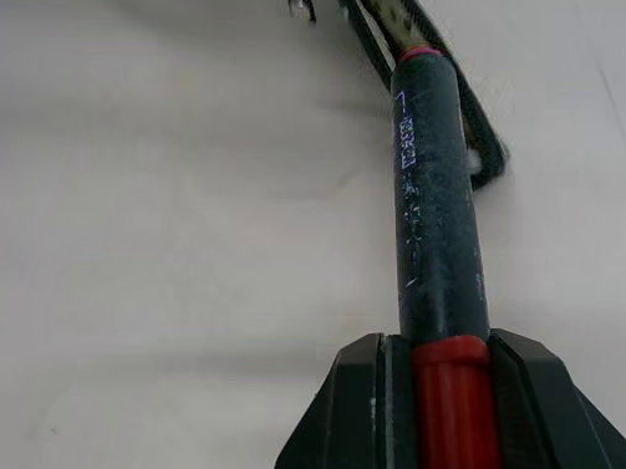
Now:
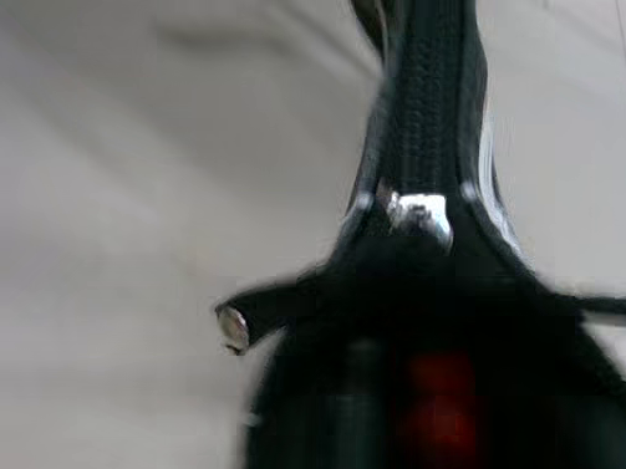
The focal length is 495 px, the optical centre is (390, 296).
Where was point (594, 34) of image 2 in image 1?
out of view
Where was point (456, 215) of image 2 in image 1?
moved
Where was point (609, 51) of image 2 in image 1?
out of view
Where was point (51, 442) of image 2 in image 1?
[69, 188]
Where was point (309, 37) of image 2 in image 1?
out of view
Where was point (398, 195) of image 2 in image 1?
out of view
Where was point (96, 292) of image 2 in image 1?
[75, 81]
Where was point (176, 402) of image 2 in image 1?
[161, 156]
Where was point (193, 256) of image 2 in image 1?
[149, 50]
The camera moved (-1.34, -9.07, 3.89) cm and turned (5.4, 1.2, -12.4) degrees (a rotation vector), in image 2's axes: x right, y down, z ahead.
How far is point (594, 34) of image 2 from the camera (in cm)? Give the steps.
Same point in image 1: out of view, so can't triangulate
Estimated depth ≈ 33.4 cm
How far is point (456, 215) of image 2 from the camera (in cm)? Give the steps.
Same point in image 1: it moved, so can't triangulate
Estimated depth ≈ 8.2 cm
